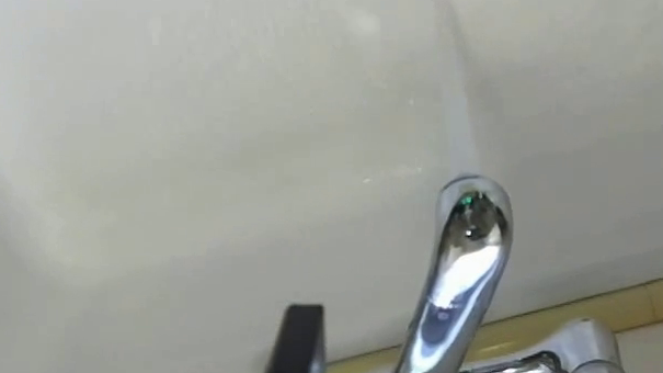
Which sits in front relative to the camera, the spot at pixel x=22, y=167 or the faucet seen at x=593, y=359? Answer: faucet seen at x=593, y=359
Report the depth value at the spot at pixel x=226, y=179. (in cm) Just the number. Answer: 71.0
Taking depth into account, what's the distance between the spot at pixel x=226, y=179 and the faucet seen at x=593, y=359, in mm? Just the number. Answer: 409
